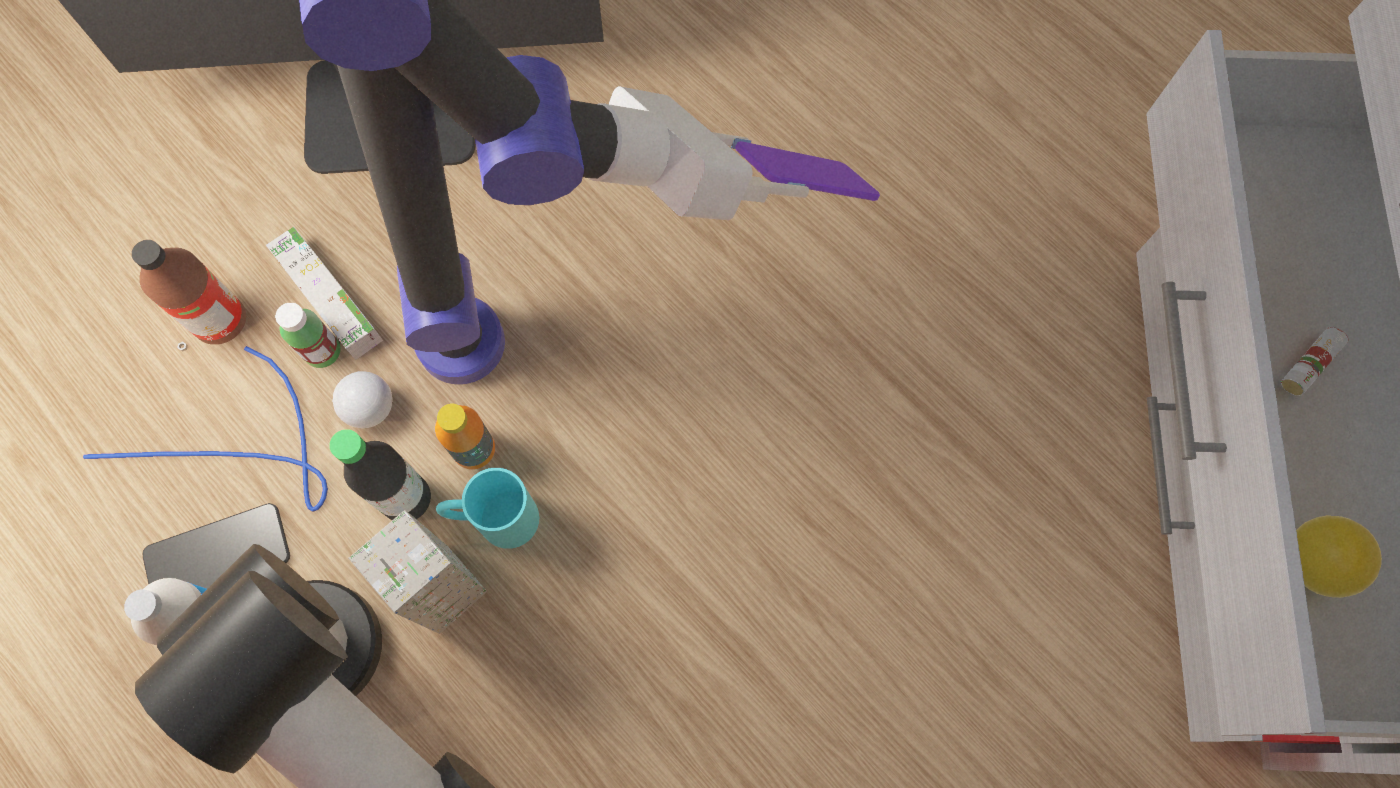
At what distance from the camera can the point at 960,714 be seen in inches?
46.20

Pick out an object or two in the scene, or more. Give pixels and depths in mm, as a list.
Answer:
- mug (496, 508): 1236 mm
- box (324, 293): 1280 mm

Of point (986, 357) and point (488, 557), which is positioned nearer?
point (488, 557)

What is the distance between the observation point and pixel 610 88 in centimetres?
142.2

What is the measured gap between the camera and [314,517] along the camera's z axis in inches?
48.58

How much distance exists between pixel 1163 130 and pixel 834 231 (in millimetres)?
445

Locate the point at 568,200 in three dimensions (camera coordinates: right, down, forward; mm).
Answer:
(-169, -249, 1368)

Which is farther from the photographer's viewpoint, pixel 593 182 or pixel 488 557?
pixel 593 182

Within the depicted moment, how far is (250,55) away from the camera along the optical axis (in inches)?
49.74

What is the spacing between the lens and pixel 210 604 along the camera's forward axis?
0.961 meters

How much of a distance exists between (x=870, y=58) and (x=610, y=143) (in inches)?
27.21

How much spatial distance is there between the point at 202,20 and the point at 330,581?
0.648 meters

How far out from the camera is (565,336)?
1309mm

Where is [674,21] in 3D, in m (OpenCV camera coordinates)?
(-0.035, -0.511, 1.457)

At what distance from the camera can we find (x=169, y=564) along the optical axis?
120.7 centimetres

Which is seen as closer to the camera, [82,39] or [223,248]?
[223,248]

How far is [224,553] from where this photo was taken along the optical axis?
3.974 ft

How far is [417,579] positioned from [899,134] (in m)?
0.841
